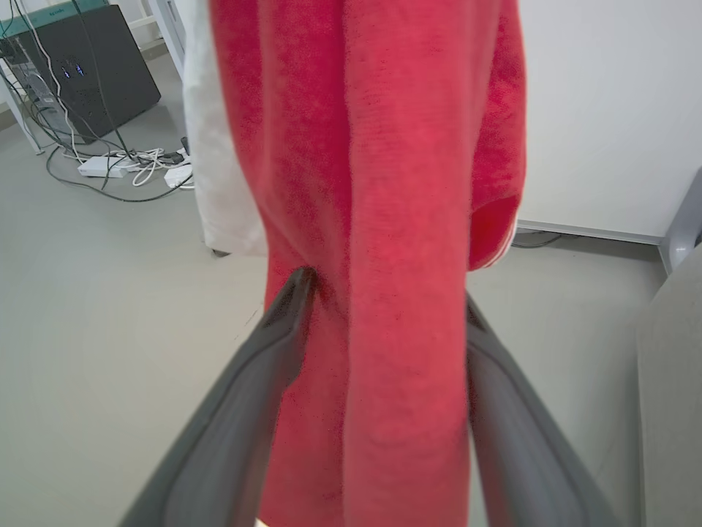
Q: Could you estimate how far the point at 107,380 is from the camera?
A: around 27in
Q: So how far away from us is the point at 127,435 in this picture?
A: around 23in
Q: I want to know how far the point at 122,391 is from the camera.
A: around 26in
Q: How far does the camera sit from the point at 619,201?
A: around 23in
